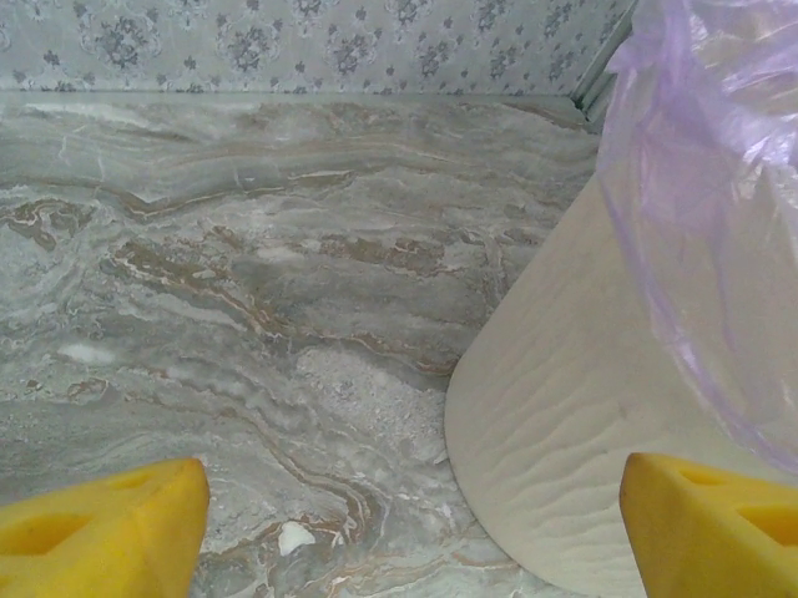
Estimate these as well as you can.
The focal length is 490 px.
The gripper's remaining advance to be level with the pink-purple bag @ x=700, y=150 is 6.8 centimeters.
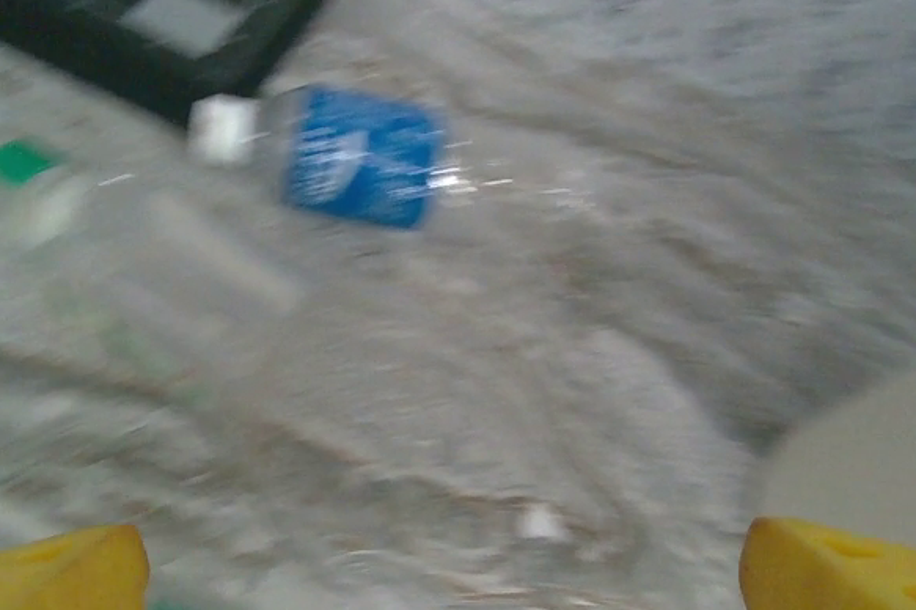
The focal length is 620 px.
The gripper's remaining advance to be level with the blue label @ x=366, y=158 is 22.6 centimeters.
